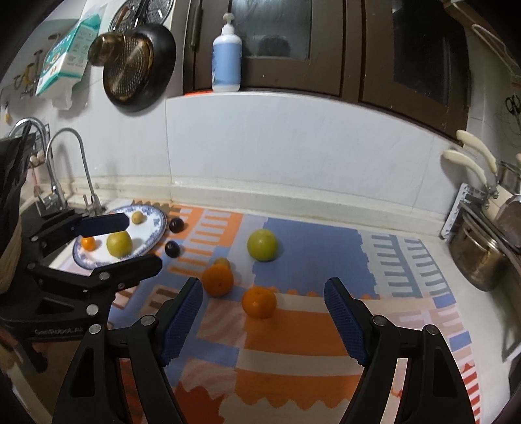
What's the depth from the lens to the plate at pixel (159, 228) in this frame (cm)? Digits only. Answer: 34.0
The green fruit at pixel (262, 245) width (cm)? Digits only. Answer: 4.8
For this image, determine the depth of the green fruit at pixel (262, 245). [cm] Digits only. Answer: 29.0
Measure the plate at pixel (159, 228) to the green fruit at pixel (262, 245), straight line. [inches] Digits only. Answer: 7.9
